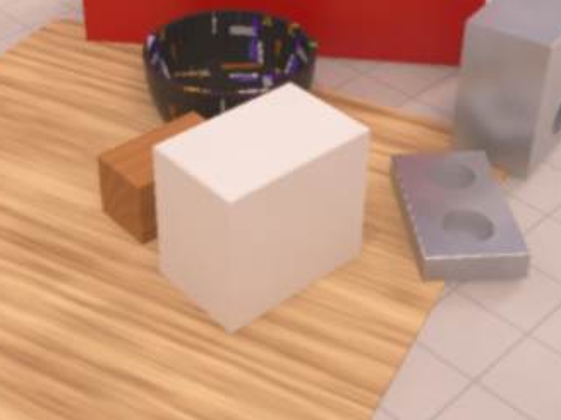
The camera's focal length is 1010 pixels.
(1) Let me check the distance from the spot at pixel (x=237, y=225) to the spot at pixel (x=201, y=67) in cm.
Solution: 19cm
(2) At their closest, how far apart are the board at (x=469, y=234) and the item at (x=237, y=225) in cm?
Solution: 2cm
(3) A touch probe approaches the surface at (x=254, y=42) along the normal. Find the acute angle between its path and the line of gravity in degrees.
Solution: 79°
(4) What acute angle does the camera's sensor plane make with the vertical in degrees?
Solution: 39°
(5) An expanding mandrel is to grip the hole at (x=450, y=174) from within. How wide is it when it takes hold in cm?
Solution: 2cm
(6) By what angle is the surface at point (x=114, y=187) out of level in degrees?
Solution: 90°
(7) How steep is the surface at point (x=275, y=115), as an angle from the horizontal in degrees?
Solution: 0°
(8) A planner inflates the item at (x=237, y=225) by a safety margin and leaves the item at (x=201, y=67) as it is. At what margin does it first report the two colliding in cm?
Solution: 4cm
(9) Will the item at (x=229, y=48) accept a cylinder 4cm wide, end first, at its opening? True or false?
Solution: true
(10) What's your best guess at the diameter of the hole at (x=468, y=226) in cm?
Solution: 2cm
